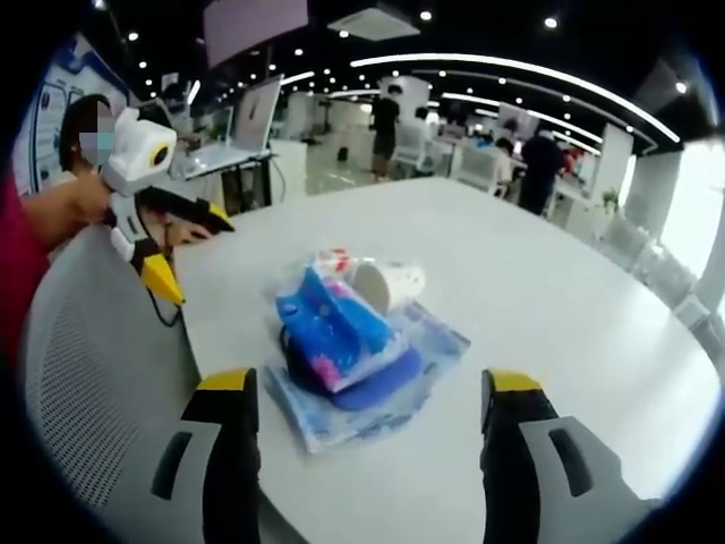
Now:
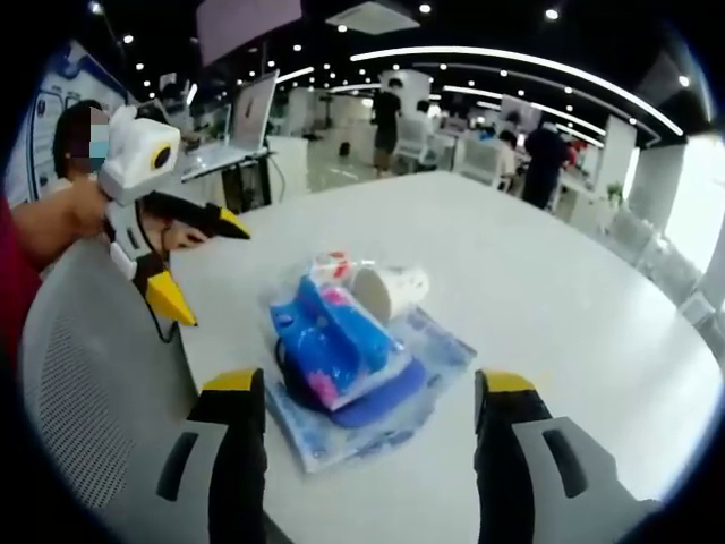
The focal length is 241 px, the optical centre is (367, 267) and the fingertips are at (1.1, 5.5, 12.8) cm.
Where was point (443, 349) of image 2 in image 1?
[439, 339]
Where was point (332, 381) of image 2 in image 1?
[335, 364]
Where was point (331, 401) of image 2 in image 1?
[333, 383]
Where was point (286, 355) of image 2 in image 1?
[290, 340]
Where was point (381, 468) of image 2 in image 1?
[380, 450]
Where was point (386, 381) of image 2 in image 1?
[385, 366]
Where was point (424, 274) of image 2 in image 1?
[420, 270]
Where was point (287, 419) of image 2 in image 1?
[291, 402]
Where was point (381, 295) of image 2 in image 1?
[380, 288]
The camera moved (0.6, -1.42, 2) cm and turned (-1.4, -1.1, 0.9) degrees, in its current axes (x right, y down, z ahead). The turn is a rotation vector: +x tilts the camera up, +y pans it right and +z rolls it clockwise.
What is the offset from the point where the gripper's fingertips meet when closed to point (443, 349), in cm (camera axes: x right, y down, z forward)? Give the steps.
Match in image 1: (439, 339)
Lens distortion: too large to triangulate
Depth ≈ 25.4 cm
Right of the camera ≈ 8.7 cm
Down from the camera ≈ 9.4 cm
From the fingertips = (right, down, depth) - fingertips = (8.7, 9.4, 25.4) - (1.1, 5.5, 12.8) = (7.6, 3.9, 12.6) cm
Between the fingers? no
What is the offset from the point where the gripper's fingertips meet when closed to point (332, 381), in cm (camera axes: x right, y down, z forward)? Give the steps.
Match in image 1: (335, 364)
Lens distortion: too large to triangulate
Depth ≈ 19.3 cm
Right of the camera ≈ -3.0 cm
Down from the camera ≈ 10.0 cm
From the fingertips = (right, down, depth) - fingertips = (-3.0, 10.0, 19.3) - (1.1, 5.5, 12.8) = (-4.1, 4.5, 6.5) cm
Between the fingers? no
